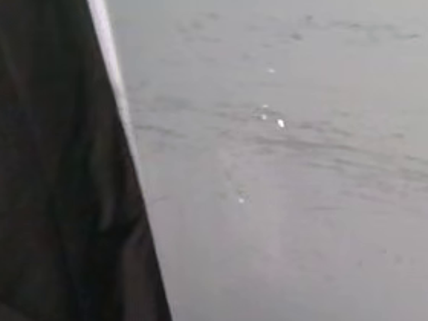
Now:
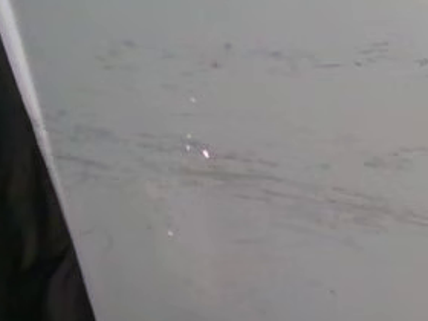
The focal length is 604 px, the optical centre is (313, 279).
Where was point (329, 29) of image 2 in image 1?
[410, 1]
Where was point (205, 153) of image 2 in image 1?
[280, 123]
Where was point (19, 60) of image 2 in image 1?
[105, 32]
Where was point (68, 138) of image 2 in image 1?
[147, 108]
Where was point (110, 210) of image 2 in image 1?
[184, 178]
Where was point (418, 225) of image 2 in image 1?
out of view
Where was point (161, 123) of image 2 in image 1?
[238, 93]
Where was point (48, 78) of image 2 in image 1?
[131, 50]
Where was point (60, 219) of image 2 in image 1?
[136, 186]
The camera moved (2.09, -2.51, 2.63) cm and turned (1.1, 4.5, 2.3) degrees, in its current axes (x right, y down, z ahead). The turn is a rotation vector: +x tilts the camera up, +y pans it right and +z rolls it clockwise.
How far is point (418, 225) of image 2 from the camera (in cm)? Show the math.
In image 1: out of view, so can't triangulate
Depth by eye ~ 56.2 cm
